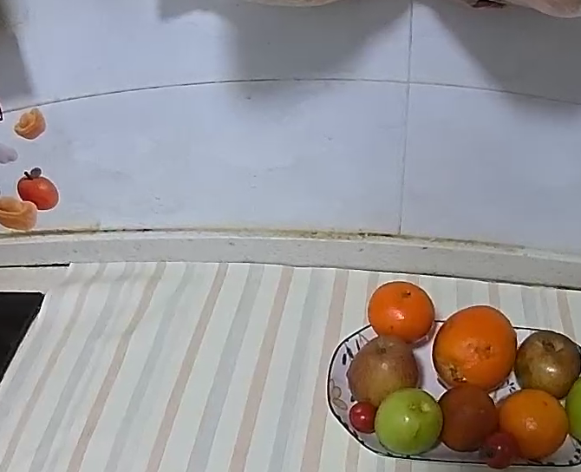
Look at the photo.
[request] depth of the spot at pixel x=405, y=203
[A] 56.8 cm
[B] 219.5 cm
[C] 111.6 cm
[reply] [A]
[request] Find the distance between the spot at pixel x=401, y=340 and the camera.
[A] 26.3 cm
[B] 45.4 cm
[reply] [B]
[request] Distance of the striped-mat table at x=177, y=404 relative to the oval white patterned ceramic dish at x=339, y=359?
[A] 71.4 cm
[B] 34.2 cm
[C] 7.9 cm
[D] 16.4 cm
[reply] [D]
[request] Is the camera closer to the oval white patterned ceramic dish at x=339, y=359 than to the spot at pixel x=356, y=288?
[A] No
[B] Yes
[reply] [B]
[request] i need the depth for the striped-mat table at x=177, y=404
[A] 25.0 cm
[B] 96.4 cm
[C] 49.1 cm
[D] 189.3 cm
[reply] [C]
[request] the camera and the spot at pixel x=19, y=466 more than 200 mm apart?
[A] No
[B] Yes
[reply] [B]
